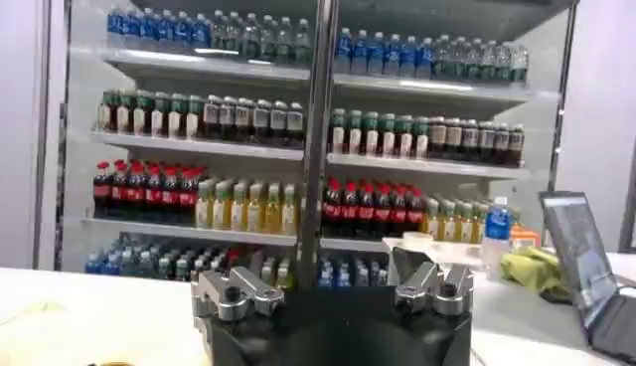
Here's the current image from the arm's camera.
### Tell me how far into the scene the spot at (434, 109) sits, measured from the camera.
From the lens, the spot at (434, 109) is about 1665 millimeters away.

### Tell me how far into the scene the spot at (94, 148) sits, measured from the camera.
From the lens, the spot at (94, 148) is about 1389 millimeters away.

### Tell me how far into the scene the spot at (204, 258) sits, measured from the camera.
From the lens, the spot at (204, 258) is about 1441 millimeters away.

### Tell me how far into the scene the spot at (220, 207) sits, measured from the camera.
From the lens, the spot at (220, 207) is about 1370 millimeters away.

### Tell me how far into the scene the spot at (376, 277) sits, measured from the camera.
From the lens, the spot at (376, 277) is about 1392 millimeters away.

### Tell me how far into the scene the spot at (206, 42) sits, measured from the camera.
From the lens, the spot at (206, 42) is about 1395 millimeters away.

